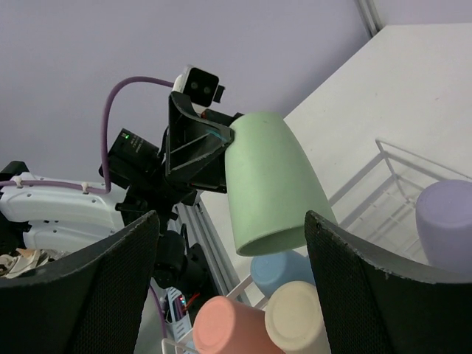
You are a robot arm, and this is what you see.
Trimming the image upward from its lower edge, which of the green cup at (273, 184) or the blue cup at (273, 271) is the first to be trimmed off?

the blue cup

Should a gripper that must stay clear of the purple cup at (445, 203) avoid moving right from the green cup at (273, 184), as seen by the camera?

yes

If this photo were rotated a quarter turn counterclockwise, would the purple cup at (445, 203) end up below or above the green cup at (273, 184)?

above

